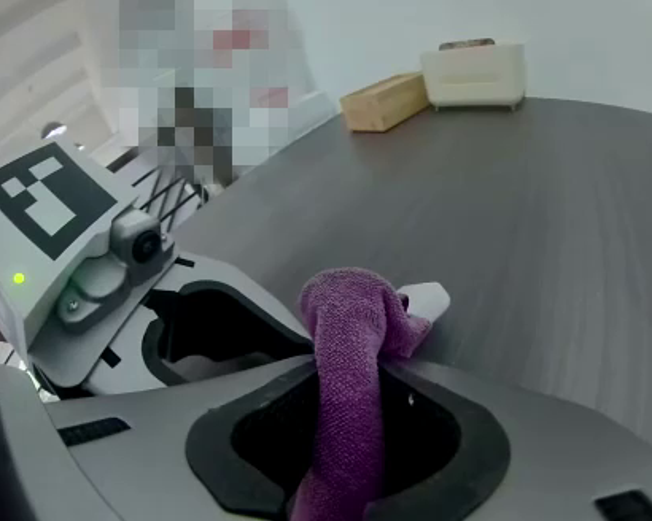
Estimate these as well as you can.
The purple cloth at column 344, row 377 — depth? roughly 8.5 cm
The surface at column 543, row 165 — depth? roughly 21.3 cm
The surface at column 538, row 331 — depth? roughly 12.0 cm
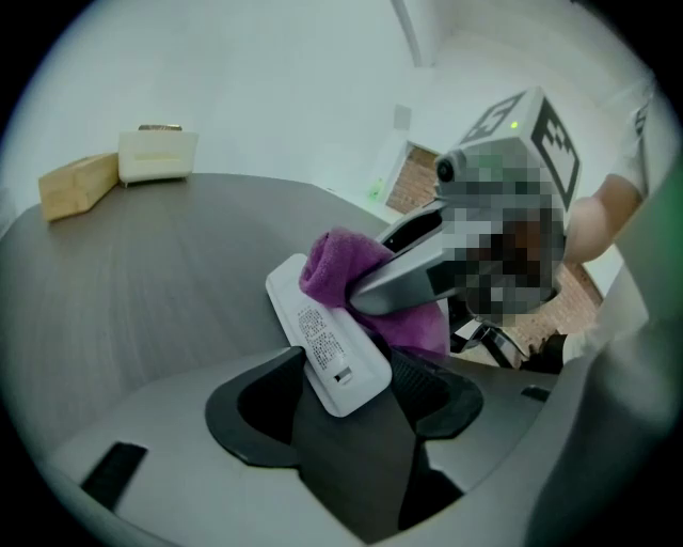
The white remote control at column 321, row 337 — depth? roughly 10.2 cm
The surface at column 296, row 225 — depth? roughly 30.2 cm
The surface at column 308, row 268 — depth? roughly 10.0 cm
